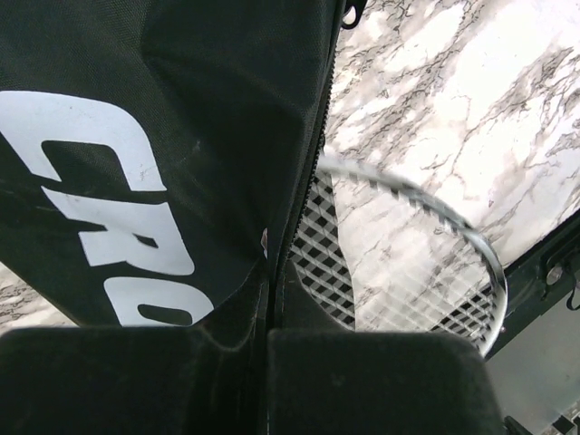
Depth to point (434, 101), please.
About 28.0 cm.

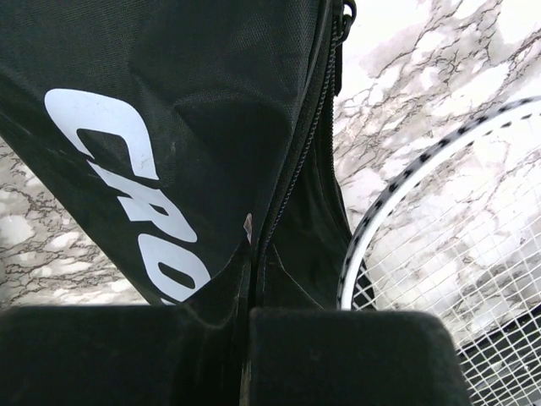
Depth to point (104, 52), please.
About 18.2 cm.

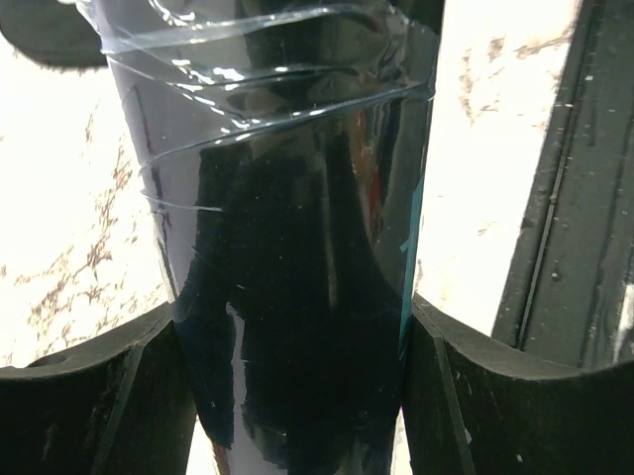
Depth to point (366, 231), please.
About 8.2 cm.

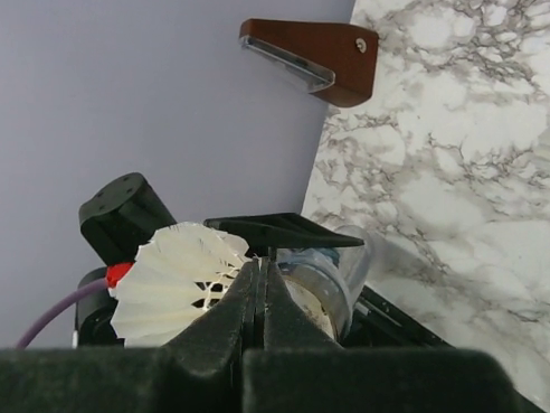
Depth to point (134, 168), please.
About 68.6 cm.

